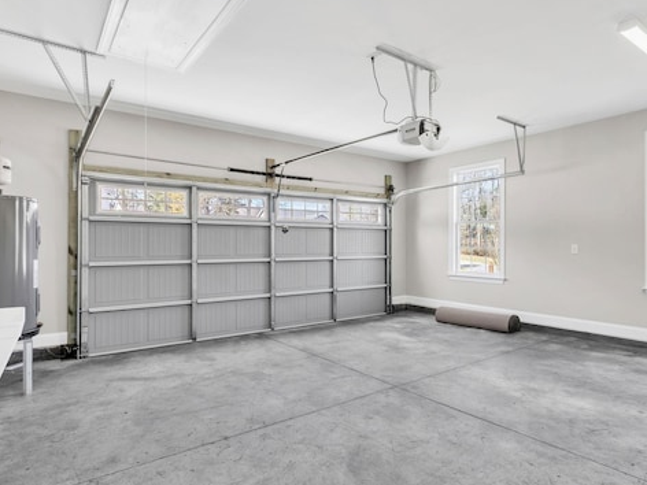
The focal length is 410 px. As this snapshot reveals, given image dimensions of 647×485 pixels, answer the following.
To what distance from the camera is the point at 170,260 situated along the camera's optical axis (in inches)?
221

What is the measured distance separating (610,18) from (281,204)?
471 centimetres

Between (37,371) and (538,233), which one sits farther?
(538,233)

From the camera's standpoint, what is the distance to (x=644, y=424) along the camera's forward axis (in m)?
2.93

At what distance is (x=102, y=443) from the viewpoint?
9.18 ft

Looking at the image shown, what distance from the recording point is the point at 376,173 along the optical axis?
7963 millimetres

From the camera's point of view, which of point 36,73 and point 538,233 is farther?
point 538,233

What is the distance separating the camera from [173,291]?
5.67 meters

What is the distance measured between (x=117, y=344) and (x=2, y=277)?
189 cm

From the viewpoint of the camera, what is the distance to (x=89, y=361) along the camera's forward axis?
4860 millimetres

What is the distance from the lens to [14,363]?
464 cm

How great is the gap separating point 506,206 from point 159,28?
216 inches

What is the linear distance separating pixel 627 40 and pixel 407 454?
12.3ft

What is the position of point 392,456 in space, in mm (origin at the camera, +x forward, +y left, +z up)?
(2516, -433, -1332)

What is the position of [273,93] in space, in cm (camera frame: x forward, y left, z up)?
(481, 57, 171)

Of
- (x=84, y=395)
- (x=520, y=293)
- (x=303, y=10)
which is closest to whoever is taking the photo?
(x=303, y=10)

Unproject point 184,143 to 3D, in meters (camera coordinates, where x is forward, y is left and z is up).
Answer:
(5.83, 1.92, 1.37)

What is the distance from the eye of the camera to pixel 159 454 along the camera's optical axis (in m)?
2.63

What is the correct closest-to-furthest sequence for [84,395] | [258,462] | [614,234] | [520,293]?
[258,462]
[84,395]
[614,234]
[520,293]

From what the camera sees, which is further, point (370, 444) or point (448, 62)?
point (448, 62)

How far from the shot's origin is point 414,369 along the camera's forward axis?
4352 millimetres

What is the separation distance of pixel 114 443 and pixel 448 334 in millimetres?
4568

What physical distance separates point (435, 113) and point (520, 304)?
3318mm
